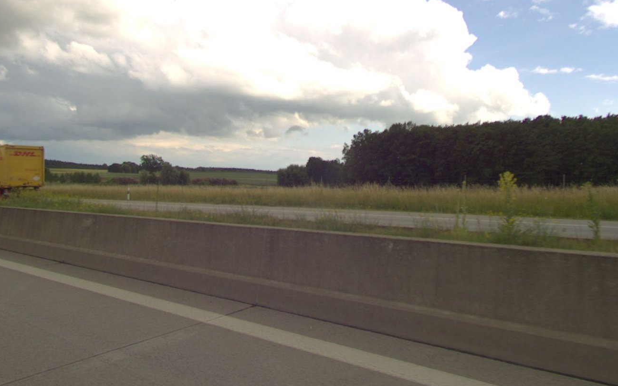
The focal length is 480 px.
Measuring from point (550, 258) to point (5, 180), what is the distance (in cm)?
3292

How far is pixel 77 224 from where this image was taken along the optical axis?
27.1ft

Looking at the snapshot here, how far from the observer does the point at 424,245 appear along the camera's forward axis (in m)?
4.57

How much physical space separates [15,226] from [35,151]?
22.2 meters

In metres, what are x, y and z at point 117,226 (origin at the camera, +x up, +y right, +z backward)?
(-0.53, -3.09, -7.48)

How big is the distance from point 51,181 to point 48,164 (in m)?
1.05

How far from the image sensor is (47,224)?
29.6 feet

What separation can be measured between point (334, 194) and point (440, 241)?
27.6 meters

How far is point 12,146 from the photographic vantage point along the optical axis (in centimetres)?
2853

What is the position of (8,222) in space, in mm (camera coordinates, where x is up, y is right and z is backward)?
(-621, -6581, -9951)

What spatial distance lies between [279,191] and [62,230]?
2748cm

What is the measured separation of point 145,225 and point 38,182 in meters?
26.5

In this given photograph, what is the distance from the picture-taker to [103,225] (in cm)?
783

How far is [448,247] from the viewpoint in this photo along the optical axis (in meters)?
4.43

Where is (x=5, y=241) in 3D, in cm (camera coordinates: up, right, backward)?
(-103, -663, -994)

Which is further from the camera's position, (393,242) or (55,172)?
(55,172)

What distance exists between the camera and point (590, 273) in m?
3.81

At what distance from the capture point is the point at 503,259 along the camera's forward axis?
4.16m

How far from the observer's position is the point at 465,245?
171 inches

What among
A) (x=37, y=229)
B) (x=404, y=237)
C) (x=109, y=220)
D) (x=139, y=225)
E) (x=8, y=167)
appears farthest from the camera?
(x=8, y=167)

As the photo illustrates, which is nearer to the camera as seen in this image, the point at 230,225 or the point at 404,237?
the point at 404,237

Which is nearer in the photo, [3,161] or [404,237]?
[404,237]

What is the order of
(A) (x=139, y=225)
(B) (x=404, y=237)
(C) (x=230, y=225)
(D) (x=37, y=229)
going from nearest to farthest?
1. (B) (x=404, y=237)
2. (C) (x=230, y=225)
3. (A) (x=139, y=225)
4. (D) (x=37, y=229)
